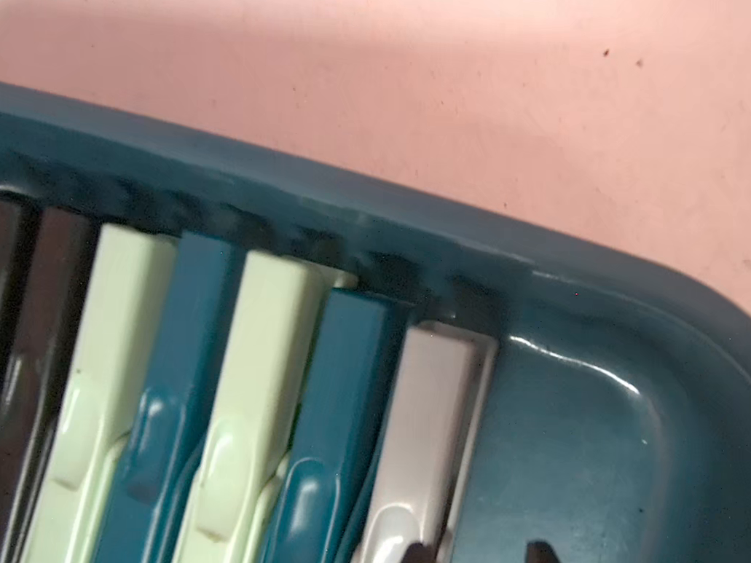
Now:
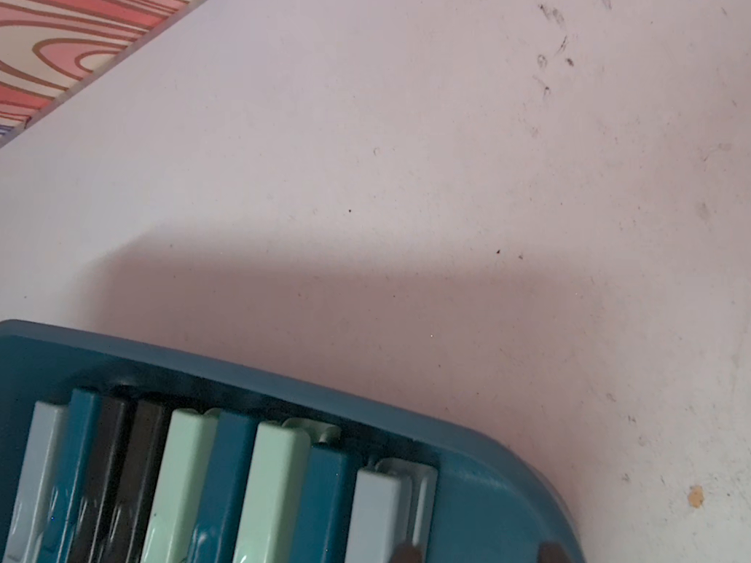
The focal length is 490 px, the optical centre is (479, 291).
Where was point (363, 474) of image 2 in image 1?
[414, 333]
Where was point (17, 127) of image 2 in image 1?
out of view
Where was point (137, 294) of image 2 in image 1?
[30, 64]
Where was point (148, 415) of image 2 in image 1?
[60, 231]
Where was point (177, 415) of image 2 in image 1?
[109, 235]
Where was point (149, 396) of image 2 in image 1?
[60, 207]
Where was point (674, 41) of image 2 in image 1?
out of view
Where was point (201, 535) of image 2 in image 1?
[153, 403]
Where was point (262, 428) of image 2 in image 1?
[253, 260]
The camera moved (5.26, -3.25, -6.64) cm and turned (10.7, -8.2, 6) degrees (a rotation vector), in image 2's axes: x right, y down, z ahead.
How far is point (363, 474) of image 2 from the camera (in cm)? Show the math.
Match in image 1: (414, 333)
Lens distortion: small, but non-square pixels can throw off triangulation
Depth ≈ 20.6 cm
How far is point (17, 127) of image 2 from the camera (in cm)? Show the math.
Match in image 1: out of view, so can't triangulate
Depth ≈ 44.5 cm
